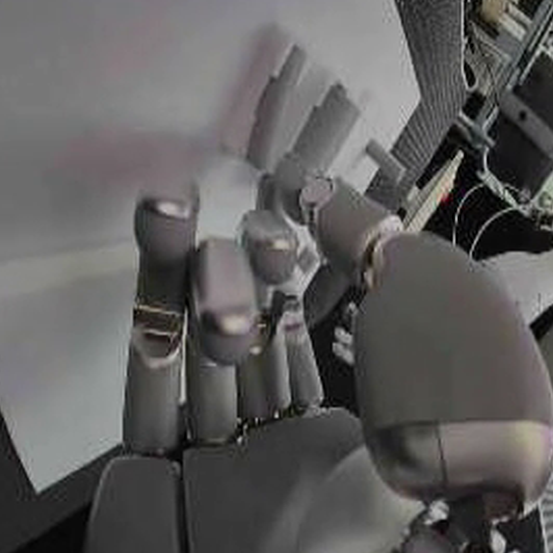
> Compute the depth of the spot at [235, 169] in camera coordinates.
15.7 cm.
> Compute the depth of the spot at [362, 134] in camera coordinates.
23.3 cm.
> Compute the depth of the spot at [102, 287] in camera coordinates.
13.4 cm.
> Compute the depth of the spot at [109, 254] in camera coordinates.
12.6 cm.
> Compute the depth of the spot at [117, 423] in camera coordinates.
23.1 cm.
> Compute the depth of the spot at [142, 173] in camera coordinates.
11.4 cm.
